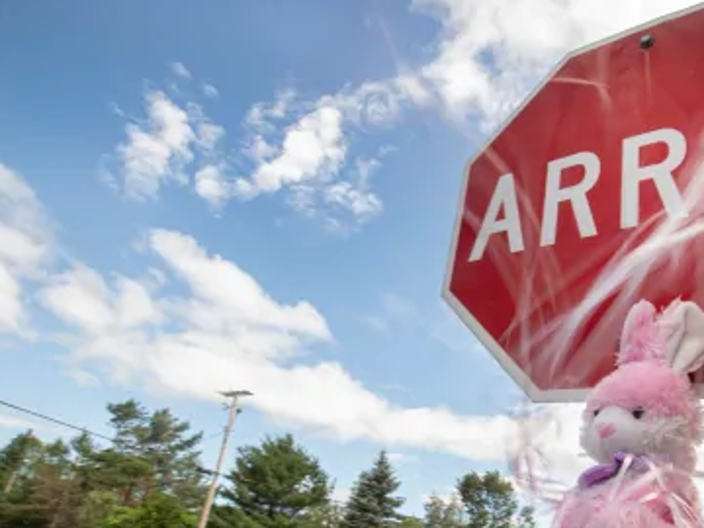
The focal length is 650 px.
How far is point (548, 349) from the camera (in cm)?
80.0
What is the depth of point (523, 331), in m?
0.821
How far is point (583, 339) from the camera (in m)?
0.786
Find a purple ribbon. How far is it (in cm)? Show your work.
Pixel: (611, 470)
Endpoints: (577, 482), (648, 456)
Apparent span = √((648 - 577)² + (482 - 456)²) = 76 px
Actual span ≈ 7.9 cm
Distance = focal length · actual span / apparent span = 650 · 7.9 / 76 = 67.6 cm
